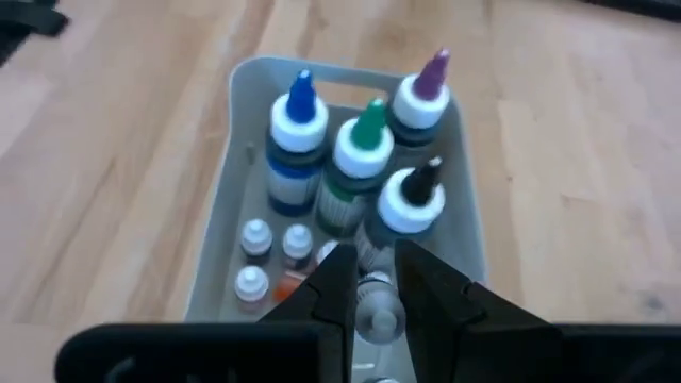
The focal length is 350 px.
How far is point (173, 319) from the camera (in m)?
0.205
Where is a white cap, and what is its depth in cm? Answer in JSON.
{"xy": [251, 283], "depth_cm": 18.0}
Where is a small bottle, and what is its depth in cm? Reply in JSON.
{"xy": [353, 177], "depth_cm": 17.2}
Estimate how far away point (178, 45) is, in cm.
30.6
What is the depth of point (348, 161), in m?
0.165
